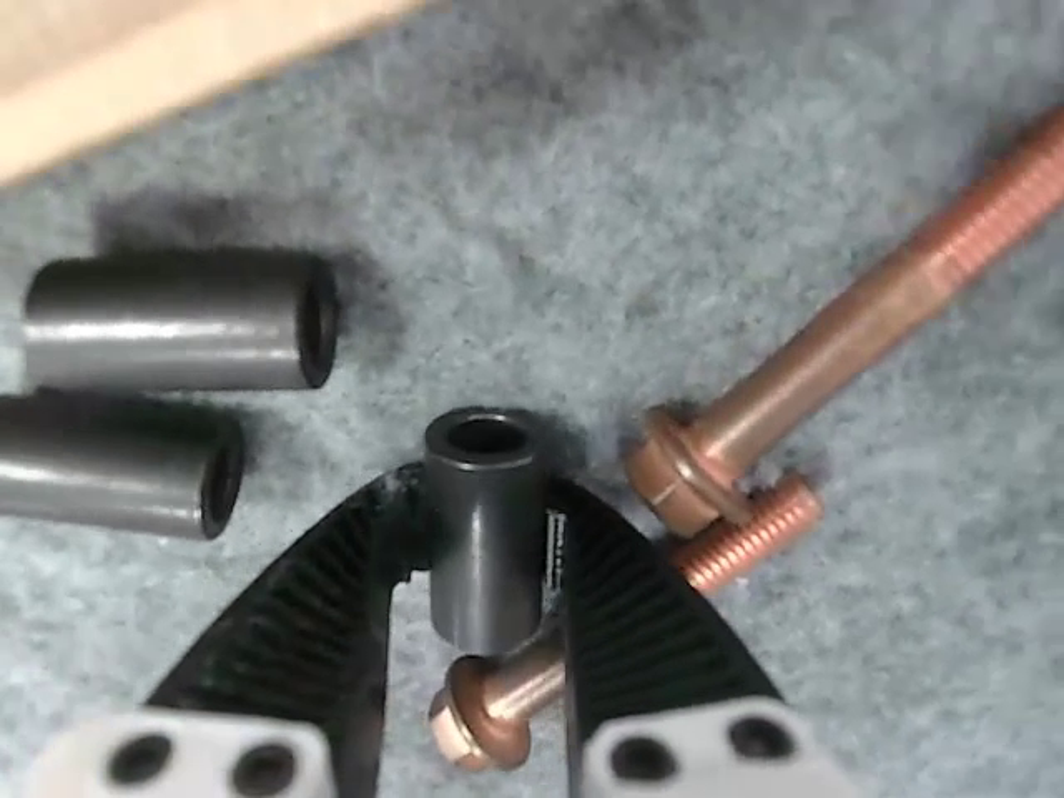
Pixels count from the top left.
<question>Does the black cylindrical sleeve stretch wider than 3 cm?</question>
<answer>No.</answer>
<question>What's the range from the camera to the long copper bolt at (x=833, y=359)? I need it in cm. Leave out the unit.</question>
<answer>9.2</answer>
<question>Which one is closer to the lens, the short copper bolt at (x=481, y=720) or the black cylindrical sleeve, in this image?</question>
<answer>black cylindrical sleeve</answer>
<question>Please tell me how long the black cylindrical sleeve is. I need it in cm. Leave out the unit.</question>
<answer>3.5</answer>
